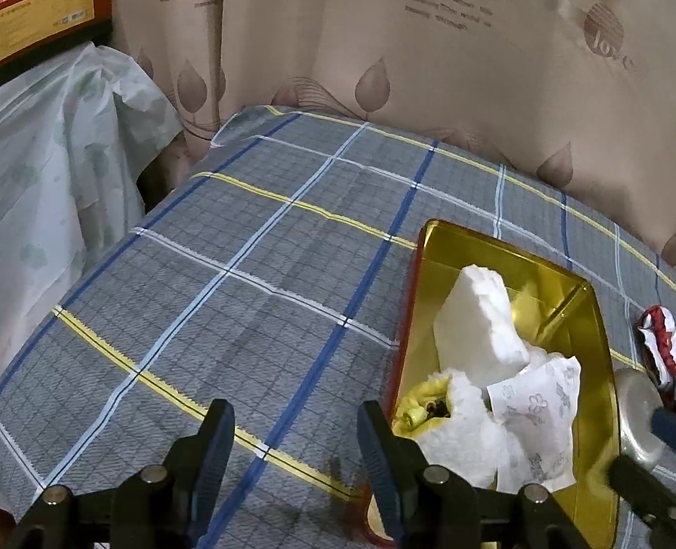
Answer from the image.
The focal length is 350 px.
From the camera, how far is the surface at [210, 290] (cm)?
That's 25.3 cm.
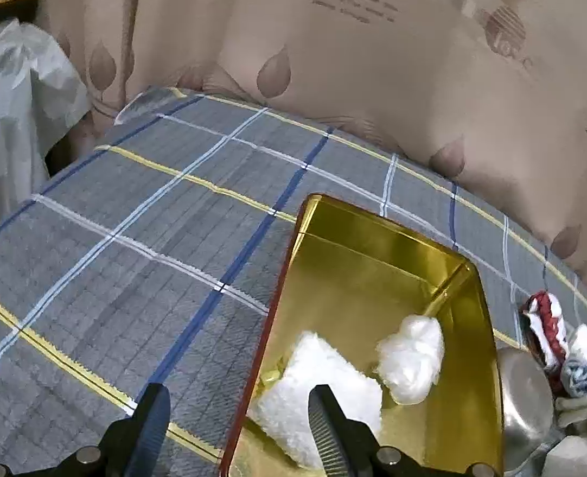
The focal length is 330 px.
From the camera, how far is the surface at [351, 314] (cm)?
That's 25.5 cm.
